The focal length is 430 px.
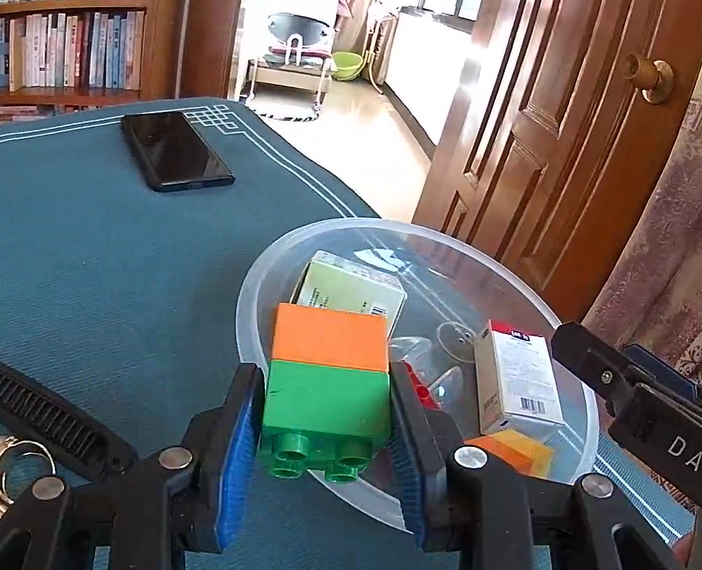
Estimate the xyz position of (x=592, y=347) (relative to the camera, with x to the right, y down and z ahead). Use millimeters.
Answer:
(97, 26, 152)

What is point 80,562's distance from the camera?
0.056m

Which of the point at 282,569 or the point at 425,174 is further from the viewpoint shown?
the point at 425,174

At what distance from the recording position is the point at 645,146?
1.739 feet

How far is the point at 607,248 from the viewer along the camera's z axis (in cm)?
61.8

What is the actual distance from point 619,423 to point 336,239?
0.202 m

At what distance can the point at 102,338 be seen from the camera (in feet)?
0.686

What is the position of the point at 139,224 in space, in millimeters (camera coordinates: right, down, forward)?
(-155, -44, 287)

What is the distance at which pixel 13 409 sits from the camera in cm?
15.1

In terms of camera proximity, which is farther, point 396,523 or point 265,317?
point 265,317

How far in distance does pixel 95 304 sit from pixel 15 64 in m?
1.082

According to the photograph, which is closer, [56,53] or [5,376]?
[5,376]

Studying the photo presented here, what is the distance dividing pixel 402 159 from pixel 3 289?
2.666 m

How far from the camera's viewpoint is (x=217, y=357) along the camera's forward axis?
225 mm

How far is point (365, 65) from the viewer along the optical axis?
4.086 m

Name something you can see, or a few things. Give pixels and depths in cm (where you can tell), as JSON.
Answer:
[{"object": "phone", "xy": [175, 151], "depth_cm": 36.6}, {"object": "tabletop", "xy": [44, 253], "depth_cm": 23.8}, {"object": "clear bowl", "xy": [512, 300]}, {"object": "key ring", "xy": [8, 464]}, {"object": "black comb", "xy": [44, 419], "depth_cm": 15.4}, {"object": "green-and-orange brick", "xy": [327, 390], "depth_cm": 10.5}]

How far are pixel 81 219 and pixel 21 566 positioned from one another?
0.289 metres

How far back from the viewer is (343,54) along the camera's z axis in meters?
3.886
